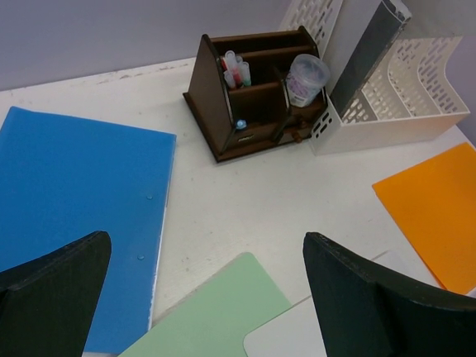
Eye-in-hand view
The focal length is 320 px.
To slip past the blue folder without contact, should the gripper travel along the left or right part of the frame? right
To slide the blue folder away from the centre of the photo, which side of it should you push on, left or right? right
